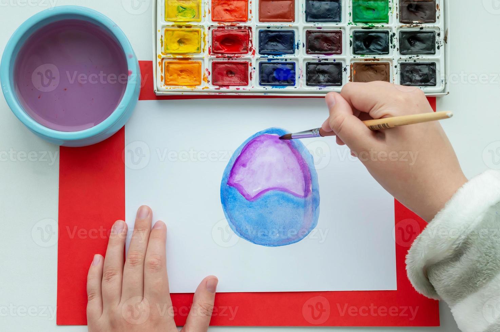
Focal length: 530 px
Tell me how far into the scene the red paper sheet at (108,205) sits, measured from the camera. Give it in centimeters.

The camera is 43.1 centimeters from the red paper sheet at (108,205).

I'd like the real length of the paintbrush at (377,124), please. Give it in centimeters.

11.1 centimeters, roughly.

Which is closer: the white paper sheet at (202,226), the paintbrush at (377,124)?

The paintbrush is closer.

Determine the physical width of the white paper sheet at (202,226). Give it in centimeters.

Looks like 23.8 centimeters.

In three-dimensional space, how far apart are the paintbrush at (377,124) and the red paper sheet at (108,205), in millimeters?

About 223 millimeters, straight-line.

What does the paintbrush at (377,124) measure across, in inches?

My estimate is 0.2 inches.

